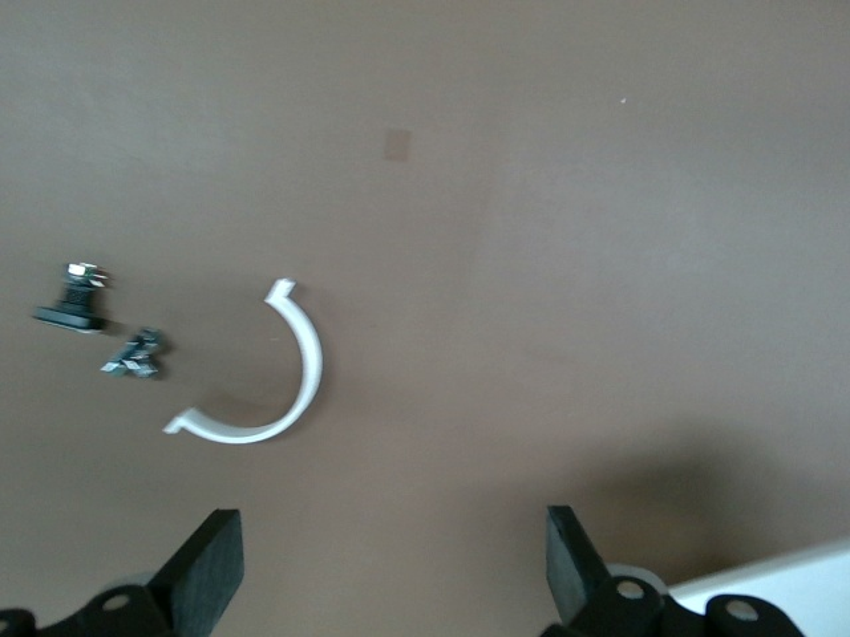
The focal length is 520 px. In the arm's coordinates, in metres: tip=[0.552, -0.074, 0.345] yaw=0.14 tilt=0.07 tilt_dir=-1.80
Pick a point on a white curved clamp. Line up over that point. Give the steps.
White curved clamp: at (312, 360)
Going straight down, the gripper lands at: (427, 334)
Offset right in the picture ≈ -0.112 m
Offset up in the picture ≈ -0.023 m
Picture right, in the arm's axes = (cos(yaw), sin(yaw)) = (cos(0.14), sin(0.14)) = (0.990, 0.140)
Picture up, in the arm's axes = (-sin(yaw), cos(yaw)) = (-0.140, 0.990)
Move = offset right × picture right + offset up × picture up = -0.112 × (0.990, 0.140) + (-0.023) × (-0.140, 0.990) = (-0.108, -0.038) m
New position = tip + move = (0.552, -0.074) + (-0.108, -0.038) = (0.444, -0.112) m
Distance to move = √((-0.108)² + (-0.038)²) = 0.114 m
Lined up already (within 0.02 m)? 0.114 ≥ 0.02, so no
